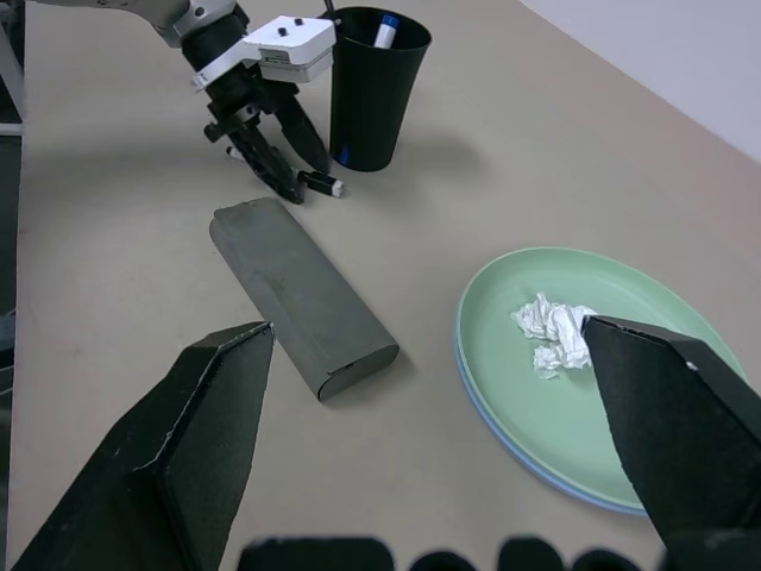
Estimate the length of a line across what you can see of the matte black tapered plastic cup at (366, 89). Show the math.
Real size: about 6.2 cm
Edges: (332, 86), (409, 93)
Size in pixels = sqrt((409 - 332)^2 + (93 - 86)^2) = 77 px
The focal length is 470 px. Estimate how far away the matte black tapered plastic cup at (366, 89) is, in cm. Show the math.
Depth = focal length * real size / size in pixels = 470 * 6.2 / 77 = 37.8 cm
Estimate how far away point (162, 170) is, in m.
0.387
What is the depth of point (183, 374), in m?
0.073
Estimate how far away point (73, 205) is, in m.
0.348
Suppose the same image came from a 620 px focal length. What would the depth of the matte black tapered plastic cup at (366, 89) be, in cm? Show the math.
Depth = focal length * real size / size in pixels = 620 * 6.2 / 77 = 49.9 cm
